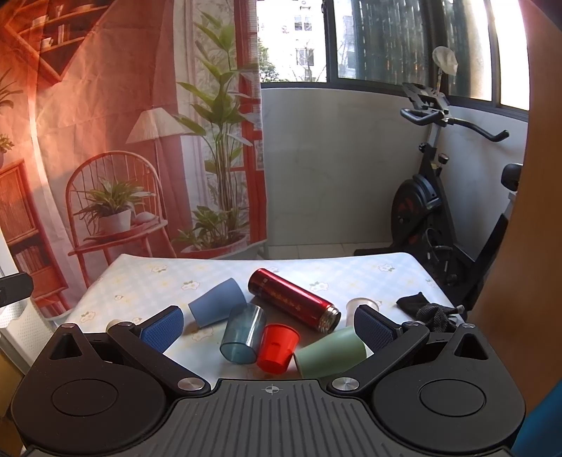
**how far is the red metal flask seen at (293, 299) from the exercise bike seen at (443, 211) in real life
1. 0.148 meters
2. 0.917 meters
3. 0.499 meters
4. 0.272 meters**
2. 0.917 meters

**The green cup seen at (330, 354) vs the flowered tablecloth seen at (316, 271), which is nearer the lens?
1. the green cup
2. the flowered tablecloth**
1. the green cup

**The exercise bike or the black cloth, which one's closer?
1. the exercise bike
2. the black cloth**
2. the black cloth

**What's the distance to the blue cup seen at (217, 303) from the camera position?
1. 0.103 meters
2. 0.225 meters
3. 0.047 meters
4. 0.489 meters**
4. 0.489 meters

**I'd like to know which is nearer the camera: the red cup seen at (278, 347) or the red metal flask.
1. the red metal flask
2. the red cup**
2. the red cup

